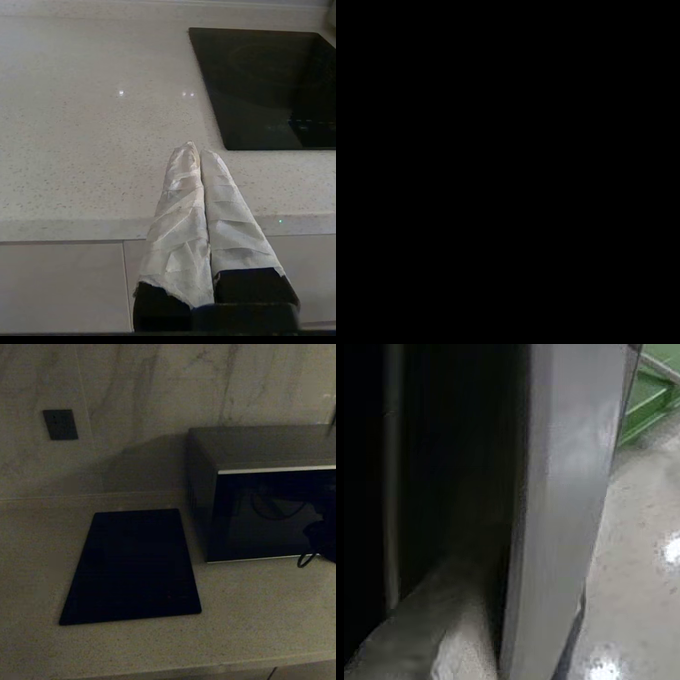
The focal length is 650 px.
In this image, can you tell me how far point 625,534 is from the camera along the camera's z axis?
392 millimetres

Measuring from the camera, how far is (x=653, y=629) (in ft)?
1.087

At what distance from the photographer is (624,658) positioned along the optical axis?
0.315 meters

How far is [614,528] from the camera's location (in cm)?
39.4

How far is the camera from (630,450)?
1.526ft

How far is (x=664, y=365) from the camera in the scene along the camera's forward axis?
477mm
